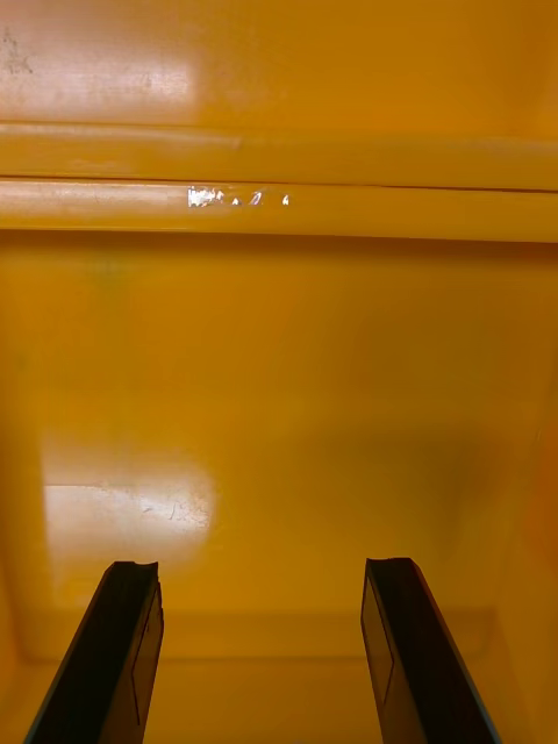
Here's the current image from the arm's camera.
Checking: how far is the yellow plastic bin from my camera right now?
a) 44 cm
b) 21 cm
b
